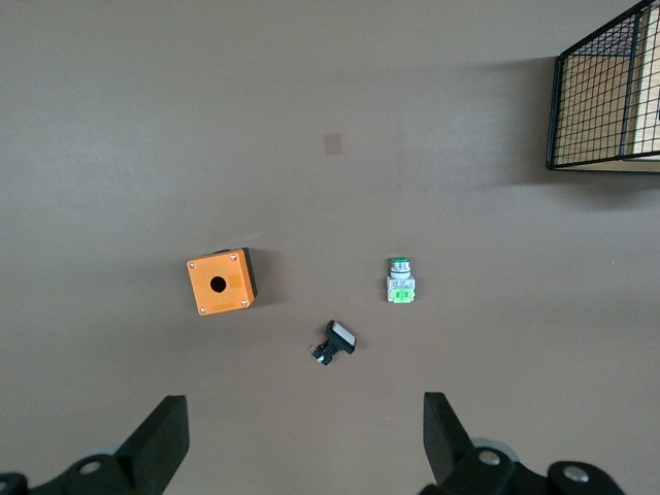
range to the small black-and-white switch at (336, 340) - 58.3 cm
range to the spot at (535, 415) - 63.1 cm
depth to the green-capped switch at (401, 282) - 57.7 cm
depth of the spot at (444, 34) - 55.6 cm
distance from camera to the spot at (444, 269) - 59.9 cm
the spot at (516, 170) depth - 58.0 cm
